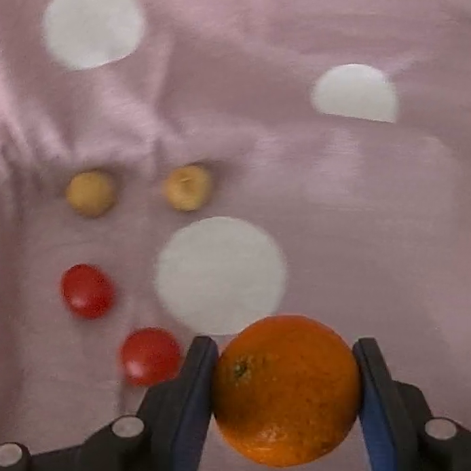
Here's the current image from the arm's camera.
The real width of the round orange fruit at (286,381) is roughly 3.8 cm.
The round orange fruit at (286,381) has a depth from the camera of 9.5 cm.
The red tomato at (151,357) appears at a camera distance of 17.3 cm.
